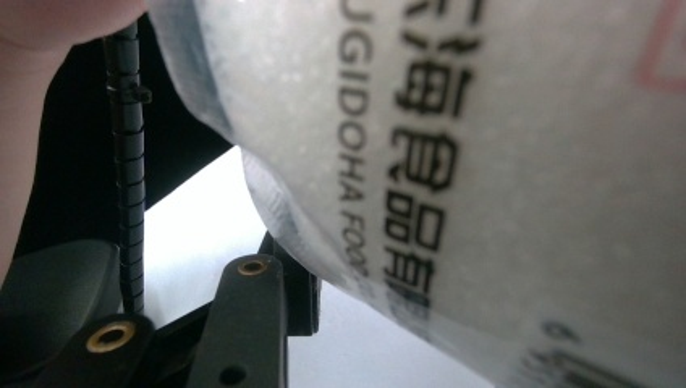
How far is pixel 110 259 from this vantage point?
210 millimetres

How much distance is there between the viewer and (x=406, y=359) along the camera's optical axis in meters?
0.186

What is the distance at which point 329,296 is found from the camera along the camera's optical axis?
8.96 inches

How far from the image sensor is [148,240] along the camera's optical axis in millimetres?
334

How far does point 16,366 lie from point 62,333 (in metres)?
0.019

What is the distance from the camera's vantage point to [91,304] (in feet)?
0.607

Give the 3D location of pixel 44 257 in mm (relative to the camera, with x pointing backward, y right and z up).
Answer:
(-211, -180, -39)

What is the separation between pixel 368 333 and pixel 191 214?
217mm

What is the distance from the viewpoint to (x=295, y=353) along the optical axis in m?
0.211

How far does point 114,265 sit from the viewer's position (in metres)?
0.209

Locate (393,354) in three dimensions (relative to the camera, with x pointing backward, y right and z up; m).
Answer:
(-0.190, 0.028, -0.088)

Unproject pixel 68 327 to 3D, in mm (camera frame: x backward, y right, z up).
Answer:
(-175, -138, -67)

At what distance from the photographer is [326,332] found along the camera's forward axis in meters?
0.213

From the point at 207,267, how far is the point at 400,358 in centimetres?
17.2

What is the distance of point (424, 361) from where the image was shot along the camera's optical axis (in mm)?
182
